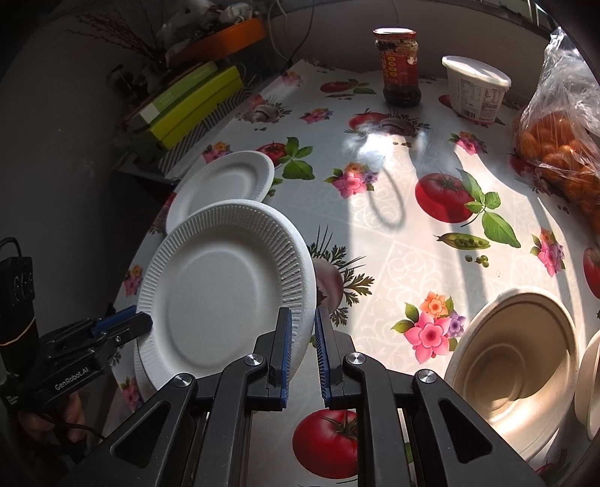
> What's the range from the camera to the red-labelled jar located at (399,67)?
233 mm
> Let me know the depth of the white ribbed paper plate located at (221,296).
163 mm
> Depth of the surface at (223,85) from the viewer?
432 mm
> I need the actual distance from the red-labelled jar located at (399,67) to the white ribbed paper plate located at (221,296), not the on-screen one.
377 mm
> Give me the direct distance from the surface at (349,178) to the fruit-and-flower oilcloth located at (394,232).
88 mm
